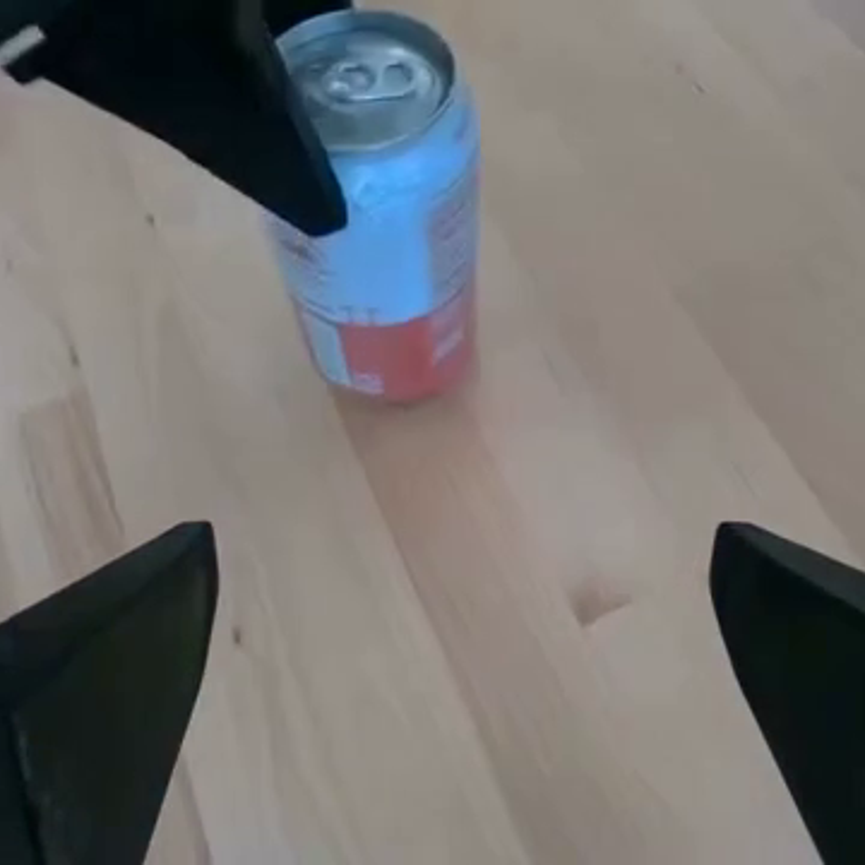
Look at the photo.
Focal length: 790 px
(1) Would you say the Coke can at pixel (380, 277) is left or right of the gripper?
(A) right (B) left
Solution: B
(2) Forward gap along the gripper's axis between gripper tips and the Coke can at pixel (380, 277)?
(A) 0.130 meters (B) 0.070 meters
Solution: A
